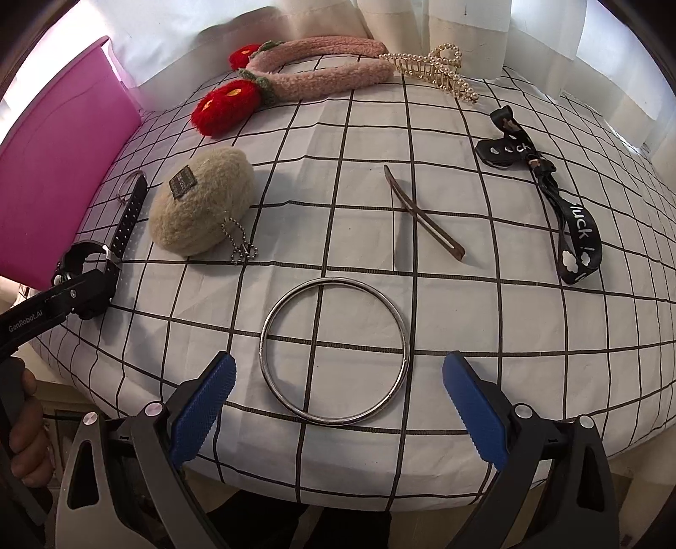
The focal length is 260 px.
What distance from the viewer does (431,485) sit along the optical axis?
0.094 meters

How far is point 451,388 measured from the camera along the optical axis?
0.099 meters

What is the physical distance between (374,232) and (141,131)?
387 millimetres

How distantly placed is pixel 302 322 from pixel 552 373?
140 mm

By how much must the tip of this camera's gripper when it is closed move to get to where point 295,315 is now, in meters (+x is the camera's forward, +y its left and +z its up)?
(0.001, 0.023, 0.022)

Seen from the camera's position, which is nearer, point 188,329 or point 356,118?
point 188,329

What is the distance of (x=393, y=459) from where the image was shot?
10.1 cm

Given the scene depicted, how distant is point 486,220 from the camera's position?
0.133 metres

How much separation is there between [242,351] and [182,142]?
231 millimetres

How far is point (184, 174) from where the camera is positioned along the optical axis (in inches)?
4.80

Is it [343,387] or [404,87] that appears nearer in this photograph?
[343,387]

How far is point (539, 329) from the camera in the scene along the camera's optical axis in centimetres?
10.9

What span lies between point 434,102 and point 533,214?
0.129 m

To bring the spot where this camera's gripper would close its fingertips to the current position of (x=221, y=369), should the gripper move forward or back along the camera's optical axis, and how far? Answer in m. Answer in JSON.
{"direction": "back", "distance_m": 0.033}

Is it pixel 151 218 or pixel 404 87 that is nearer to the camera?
pixel 151 218

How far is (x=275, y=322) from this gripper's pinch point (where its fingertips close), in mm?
38

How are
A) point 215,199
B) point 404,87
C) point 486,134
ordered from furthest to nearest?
point 404,87, point 486,134, point 215,199

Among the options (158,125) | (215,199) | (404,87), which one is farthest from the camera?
(158,125)

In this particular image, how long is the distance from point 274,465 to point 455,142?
23.3cm

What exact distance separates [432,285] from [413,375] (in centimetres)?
4.5

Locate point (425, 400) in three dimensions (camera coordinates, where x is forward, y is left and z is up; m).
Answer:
(0.109, -0.040, -0.053)

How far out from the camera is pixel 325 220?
14.5 centimetres

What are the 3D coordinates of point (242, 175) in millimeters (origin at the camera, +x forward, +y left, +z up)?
(132, 55, 64)

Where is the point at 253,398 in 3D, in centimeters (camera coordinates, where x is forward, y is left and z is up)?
(11.8, 4.3, -5.6)

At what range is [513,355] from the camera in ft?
0.355

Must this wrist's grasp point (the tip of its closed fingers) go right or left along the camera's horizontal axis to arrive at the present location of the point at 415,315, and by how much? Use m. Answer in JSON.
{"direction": "right", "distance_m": 0.035}

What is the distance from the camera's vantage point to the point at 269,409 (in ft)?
0.379
